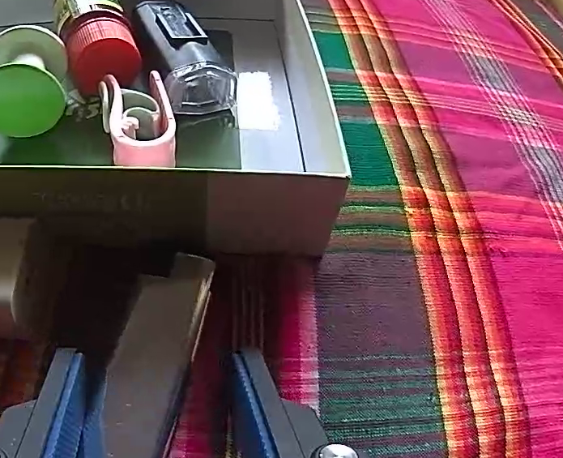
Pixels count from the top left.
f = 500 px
**Estimate the distance between the camera and the spot at pixel (x=421, y=247). [meters] No need to be exact.**
0.16

**distance the spot at pixel (x=500, y=329) and the spot at pixel (x=160, y=378)
[meters] No need to be exact.**
0.11

**Say the depth of the spot at pixel (x=51, y=395). [meters] No need to be exact.**
0.09

